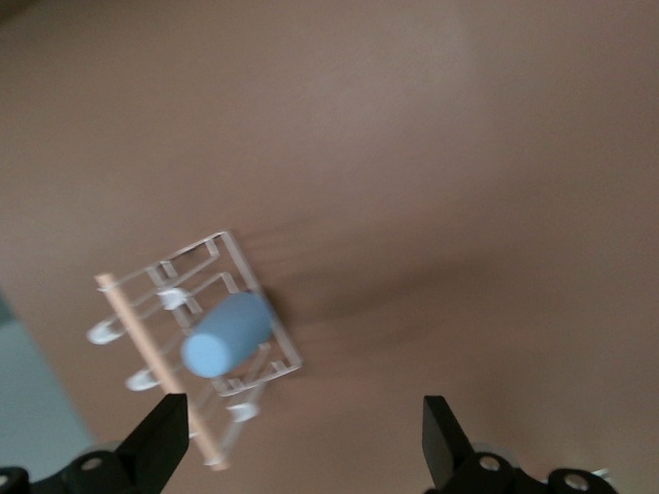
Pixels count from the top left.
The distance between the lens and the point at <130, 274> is 584 millimetres.
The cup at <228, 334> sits 450 millimetres from the camera.
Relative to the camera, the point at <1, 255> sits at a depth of 609 millimetres.
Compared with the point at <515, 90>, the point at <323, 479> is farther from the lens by 173 millimetres.
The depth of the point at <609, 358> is 522 millimetres.
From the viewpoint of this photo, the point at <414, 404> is 575 millimetres away.
